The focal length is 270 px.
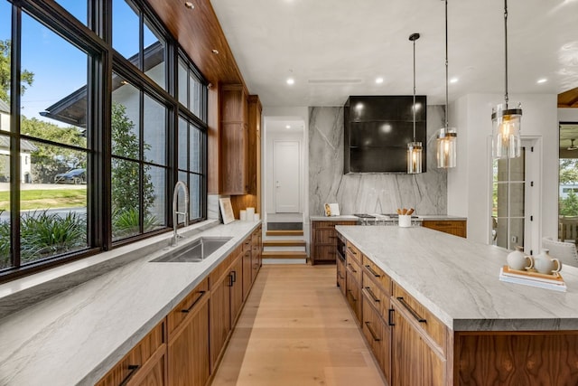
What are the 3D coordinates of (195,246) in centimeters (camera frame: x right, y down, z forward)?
(-91, 52, 262)

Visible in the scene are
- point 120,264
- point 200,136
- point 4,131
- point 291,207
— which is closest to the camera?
point 4,131

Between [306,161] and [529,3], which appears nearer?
[529,3]

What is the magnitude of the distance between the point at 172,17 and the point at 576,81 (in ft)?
18.8

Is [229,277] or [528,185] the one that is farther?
[528,185]

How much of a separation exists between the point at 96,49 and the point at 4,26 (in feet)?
1.72

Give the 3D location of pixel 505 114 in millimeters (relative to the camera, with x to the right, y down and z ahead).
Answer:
(1289, -468, 1597)

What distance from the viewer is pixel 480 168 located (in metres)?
4.55

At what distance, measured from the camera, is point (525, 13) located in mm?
2533

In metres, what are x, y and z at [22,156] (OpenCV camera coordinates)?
(-1.28, -0.17, 1.28)

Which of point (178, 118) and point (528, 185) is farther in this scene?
point (528, 185)

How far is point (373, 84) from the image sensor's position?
165 inches

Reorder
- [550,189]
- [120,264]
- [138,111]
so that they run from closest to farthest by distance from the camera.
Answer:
1. [120,264]
2. [138,111]
3. [550,189]

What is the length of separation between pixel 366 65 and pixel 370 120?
127cm

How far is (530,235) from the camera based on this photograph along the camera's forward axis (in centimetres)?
460

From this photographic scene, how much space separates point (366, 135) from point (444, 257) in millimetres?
3281

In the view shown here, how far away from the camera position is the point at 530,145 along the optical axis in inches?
184

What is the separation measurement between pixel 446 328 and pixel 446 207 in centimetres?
483

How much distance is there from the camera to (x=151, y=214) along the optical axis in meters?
2.53

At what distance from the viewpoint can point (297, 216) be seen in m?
7.32

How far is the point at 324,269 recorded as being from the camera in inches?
177

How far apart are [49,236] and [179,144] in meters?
1.80

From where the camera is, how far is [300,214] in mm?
7887
